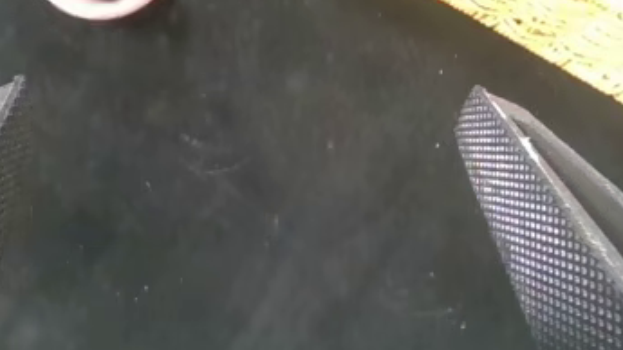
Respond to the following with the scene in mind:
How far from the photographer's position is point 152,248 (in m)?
0.296

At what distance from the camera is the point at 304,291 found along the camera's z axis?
0.986 feet

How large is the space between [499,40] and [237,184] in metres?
0.162

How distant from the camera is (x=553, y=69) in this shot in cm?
33.6

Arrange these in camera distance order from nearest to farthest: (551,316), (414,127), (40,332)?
(551,316) → (40,332) → (414,127)

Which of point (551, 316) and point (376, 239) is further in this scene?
point (376, 239)

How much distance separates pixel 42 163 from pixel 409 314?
204 millimetres

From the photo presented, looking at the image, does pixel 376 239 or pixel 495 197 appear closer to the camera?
pixel 495 197

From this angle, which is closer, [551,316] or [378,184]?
[551,316]

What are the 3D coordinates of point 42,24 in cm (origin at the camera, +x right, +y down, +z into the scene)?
(-15.4, -8.6, 31.1)

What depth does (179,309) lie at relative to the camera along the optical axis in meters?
0.292

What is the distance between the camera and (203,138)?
309 millimetres

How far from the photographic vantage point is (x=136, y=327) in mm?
288

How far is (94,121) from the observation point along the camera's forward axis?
30.4cm

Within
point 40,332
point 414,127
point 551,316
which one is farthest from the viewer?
point 414,127

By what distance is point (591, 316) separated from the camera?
9.6 centimetres

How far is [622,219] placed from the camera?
10.4cm

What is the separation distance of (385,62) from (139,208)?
154 mm

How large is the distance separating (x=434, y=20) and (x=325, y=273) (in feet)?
0.493

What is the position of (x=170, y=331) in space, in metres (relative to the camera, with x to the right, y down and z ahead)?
(-0.070, 0.078, 0.290)

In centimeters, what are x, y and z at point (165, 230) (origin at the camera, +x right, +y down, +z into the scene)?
(-7.6, 2.9, 29.8)

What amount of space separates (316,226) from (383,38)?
0.110 meters
